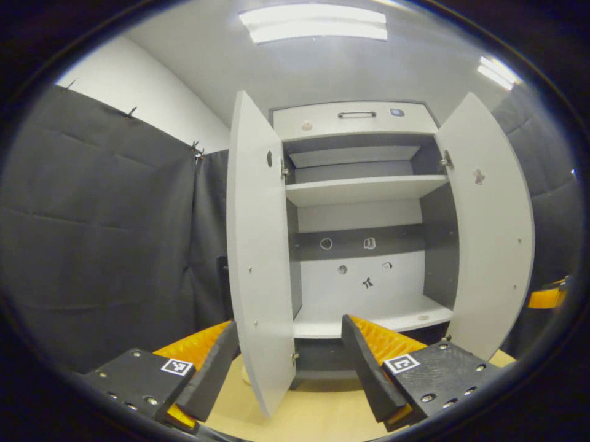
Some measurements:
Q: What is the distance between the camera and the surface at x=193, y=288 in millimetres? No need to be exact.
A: 983
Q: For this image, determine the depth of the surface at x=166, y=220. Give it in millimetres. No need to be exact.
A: 1022
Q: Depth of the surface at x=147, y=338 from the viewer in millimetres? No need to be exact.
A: 662
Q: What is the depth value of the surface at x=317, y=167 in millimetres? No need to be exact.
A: 774
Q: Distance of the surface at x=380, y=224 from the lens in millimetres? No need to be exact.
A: 732
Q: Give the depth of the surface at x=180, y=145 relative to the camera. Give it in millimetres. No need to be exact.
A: 1263
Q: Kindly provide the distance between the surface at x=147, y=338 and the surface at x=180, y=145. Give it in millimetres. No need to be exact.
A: 1553
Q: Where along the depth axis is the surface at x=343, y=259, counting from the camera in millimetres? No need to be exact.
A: 735
